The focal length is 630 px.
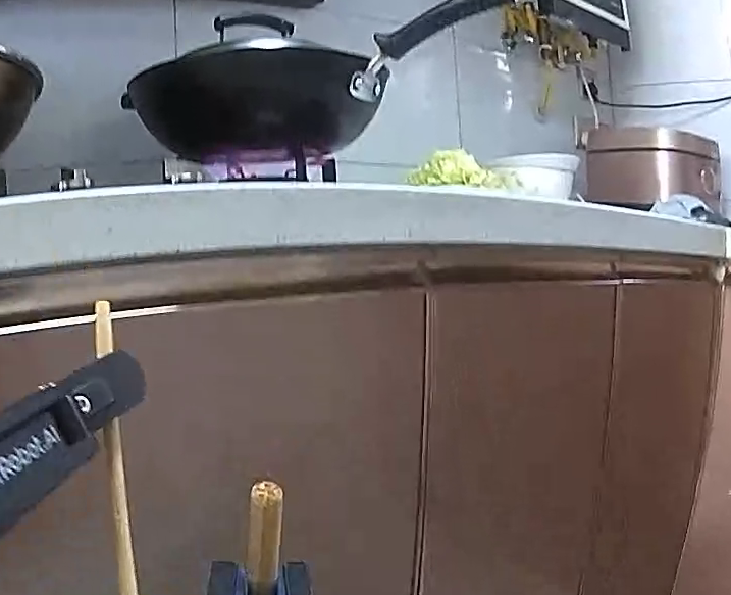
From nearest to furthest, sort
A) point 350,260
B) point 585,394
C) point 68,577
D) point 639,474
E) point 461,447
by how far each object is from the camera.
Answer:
point 68,577 → point 350,260 → point 461,447 → point 585,394 → point 639,474

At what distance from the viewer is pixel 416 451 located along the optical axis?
1.766 ft

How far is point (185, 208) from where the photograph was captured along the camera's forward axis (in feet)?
1.305

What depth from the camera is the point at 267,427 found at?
1.485 ft

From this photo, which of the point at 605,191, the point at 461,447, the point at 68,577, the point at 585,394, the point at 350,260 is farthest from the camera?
the point at 605,191

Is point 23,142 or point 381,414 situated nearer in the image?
point 381,414

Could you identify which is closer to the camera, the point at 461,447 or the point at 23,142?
the point at 461,447

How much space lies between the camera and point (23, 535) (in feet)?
1.153

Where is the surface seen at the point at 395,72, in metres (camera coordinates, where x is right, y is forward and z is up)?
(0.071, 1.200, 0.450)

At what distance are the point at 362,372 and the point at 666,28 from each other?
145.2 cm

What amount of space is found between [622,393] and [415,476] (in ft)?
1.093

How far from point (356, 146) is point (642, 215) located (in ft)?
1.946

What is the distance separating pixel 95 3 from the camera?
869mm

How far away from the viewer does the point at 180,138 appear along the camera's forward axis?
0.718 meters

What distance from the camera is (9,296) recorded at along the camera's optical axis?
34.1 centimetres

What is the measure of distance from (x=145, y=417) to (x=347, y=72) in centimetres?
45.1

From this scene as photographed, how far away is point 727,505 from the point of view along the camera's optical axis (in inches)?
33.41

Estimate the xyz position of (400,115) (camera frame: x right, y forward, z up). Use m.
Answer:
(0.076, 1.209, 0.360)

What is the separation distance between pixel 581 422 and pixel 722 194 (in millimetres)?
994

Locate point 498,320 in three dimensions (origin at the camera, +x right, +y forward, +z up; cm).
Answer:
(12.4, 58.1, -1.9)

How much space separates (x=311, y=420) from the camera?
474 mm

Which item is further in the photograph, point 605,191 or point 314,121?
point 605,191

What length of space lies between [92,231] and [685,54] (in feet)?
5.087
